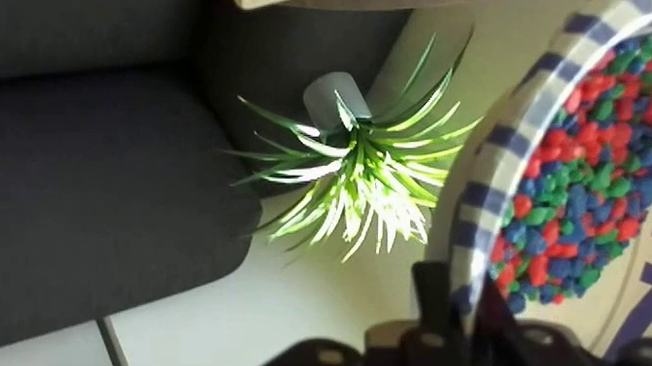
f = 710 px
What depth does the camera see the spot at (x=68, y=38) at?
[a] 47.8 centimeters
[b] 102.6 centimeters
b

is the spot at (x=635, y=53) further away than 40 centimeters from cam
[a] No
[b] Yes
a

distance camera the spot at (x=117, y=172)
[a] 45.5 centimeters
[b] 98.3 centimeters
[c] 21.1 centimeters
[d] 212.3 centimeters
b

Range to the spot at (x=225, y=259)?
[a] 106.0 centimeters
[b] 896.1 centimeters
[c] 439.9 centimeters
[d] 216.0 centimeters
a

How far from the spot at (x=635, y=53) is the spot at (x=225, y=259)?
[a] 91.0 centimeters
[b] 53.9 centimeters
a

How far does the camera sit from the spot at (x=303, y=327)?
[a] 61.4 centimeters
[b] 35.3 centimeters
[c] 106.6 centimeters
c

How far is the spot at (x=235, y=90) from me, looking through this camera?
[a] 51.2 centimeters
[b] 103.1 centimeters
[c] 25.4 centimeters
[d] 12.6 centimeters
b

